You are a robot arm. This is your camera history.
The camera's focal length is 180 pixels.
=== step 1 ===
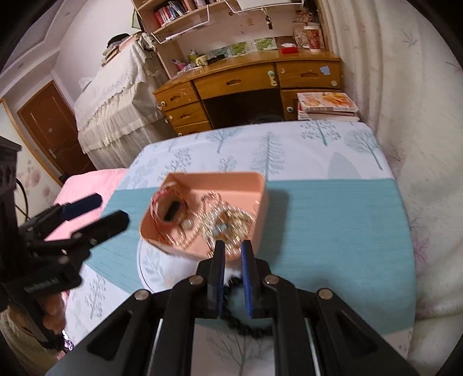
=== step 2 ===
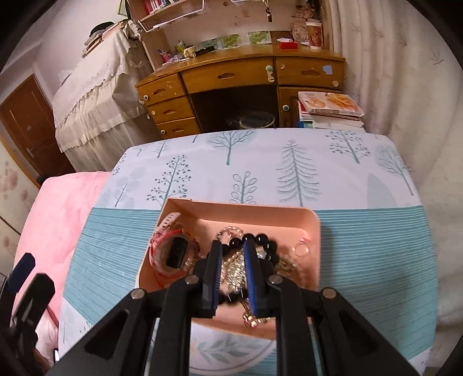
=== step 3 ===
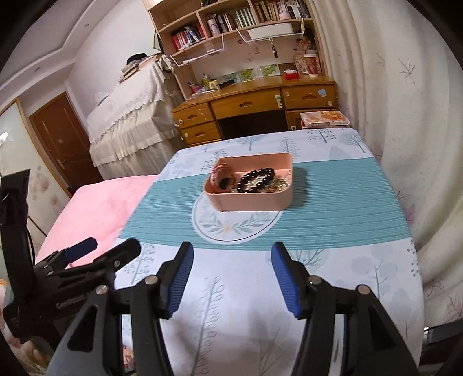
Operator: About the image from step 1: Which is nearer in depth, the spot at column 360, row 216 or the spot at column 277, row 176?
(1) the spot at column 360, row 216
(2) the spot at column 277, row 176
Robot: 1
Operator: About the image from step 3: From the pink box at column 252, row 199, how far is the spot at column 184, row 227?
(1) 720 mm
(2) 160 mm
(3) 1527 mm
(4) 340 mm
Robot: 2
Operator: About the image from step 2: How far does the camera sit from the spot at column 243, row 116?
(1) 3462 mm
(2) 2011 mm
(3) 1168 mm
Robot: 3
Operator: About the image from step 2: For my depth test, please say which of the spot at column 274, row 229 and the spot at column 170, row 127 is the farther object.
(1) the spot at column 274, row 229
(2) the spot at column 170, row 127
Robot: 2
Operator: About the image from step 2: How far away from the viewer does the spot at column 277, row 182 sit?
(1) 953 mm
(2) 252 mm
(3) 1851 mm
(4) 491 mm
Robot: 2
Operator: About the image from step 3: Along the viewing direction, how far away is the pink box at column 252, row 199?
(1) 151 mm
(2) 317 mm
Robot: 2
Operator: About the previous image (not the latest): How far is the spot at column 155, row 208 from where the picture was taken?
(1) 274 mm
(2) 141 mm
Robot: 1
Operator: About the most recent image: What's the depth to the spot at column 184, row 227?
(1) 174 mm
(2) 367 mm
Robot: 2
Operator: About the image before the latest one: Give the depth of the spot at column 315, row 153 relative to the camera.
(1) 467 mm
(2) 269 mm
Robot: 2
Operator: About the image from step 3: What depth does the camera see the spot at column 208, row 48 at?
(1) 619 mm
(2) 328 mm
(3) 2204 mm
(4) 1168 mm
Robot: 4
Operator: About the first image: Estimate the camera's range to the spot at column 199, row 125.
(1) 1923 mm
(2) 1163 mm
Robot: 2
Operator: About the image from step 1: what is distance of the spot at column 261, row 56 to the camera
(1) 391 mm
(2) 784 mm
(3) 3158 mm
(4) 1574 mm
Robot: 2
